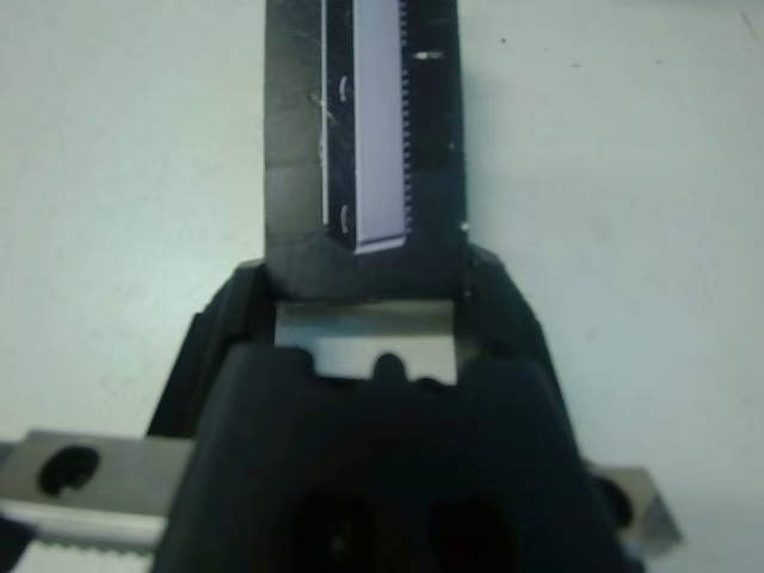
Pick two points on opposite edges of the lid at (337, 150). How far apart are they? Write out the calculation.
True size ≈ 5.6 cm
Edge pixels: (265, 151), (462, 149)
Size in pixels = √((462 − 265)² + (151 − 149)²) = 197 px
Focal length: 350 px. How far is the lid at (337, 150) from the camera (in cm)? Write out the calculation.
Distance = focal length × true size / size in pixels = 350 × 5.6 / 197 = 9.9 cm
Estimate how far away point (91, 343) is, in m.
0.116
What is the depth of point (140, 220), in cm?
12.9
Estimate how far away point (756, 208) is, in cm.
11.8
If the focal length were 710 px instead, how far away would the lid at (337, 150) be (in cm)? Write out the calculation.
Distance = focal length × true size / size in pixels = 710 × 5.6 / 197 = 20.2 cm
